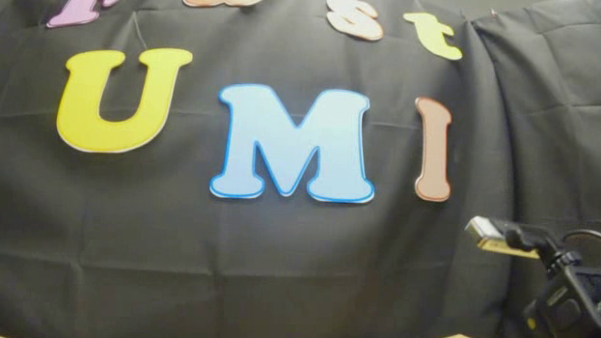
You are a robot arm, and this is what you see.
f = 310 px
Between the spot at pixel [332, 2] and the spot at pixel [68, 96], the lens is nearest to the spot at pixel [68, 96].
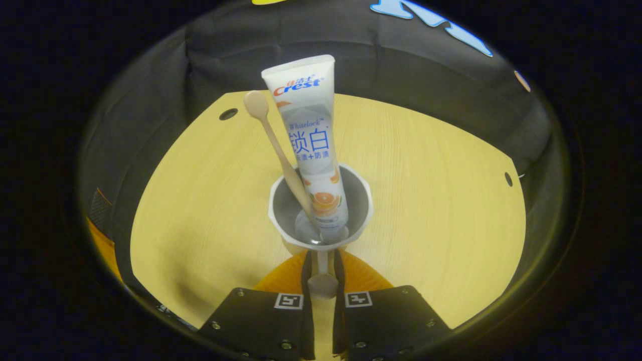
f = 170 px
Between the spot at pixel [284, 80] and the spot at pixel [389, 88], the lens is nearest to the spot at pixel [284, 80].
